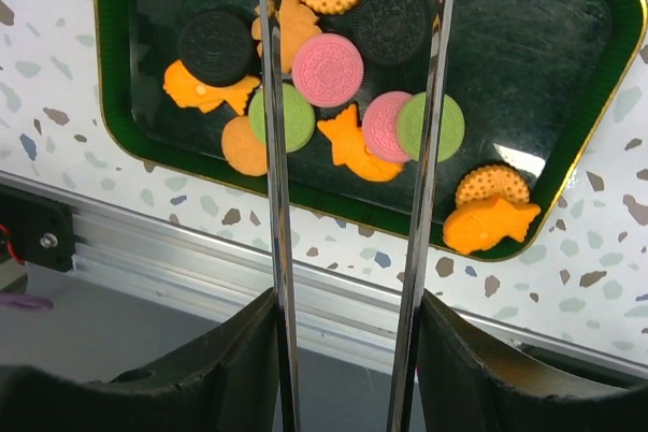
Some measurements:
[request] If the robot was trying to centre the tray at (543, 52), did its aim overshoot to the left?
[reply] Yes
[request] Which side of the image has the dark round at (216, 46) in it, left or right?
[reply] Left
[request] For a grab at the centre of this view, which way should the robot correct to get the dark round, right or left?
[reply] Left
